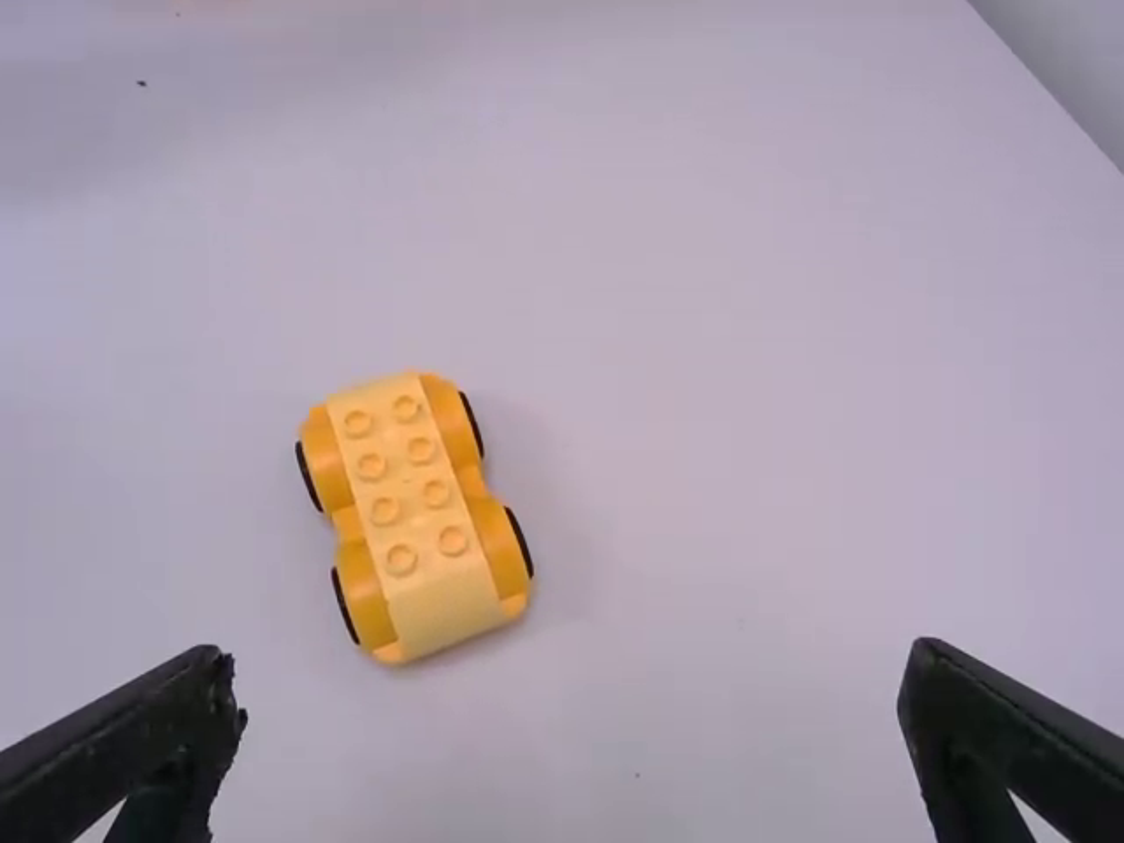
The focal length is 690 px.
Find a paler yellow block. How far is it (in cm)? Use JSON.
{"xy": [434, 571], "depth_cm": 20.2}
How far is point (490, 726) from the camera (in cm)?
22.0
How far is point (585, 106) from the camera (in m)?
0.353
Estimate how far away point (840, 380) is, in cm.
29.1
